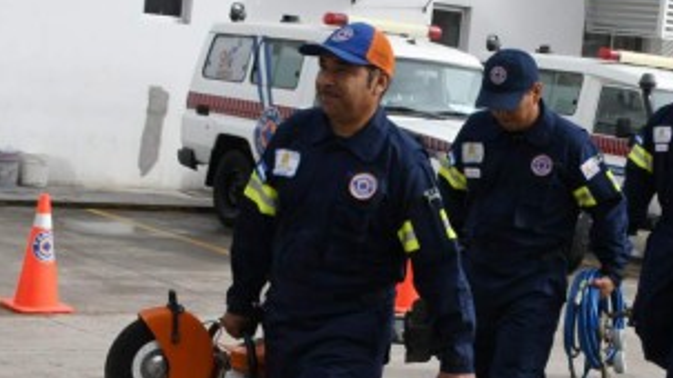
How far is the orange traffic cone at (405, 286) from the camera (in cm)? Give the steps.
Edges: (409, 263), (404, 315)
Real size ≈ 38.3 cm
Size in pixels = √((409 − 404)² + (315 − 263)²) = 52 px
Focal length ≈ 1670 px
Distance = focal length × real size / size in pixels = 1670 × 38.3 / 52 = 1230.0 cm
